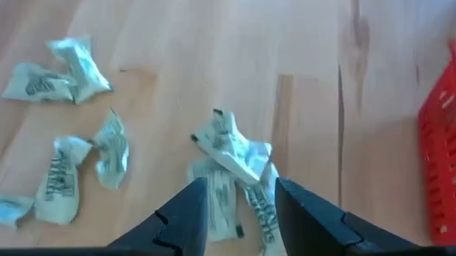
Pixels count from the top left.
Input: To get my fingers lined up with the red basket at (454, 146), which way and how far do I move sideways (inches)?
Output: Right by 4in.
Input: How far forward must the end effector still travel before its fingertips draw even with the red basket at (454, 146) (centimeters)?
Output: 3cm.
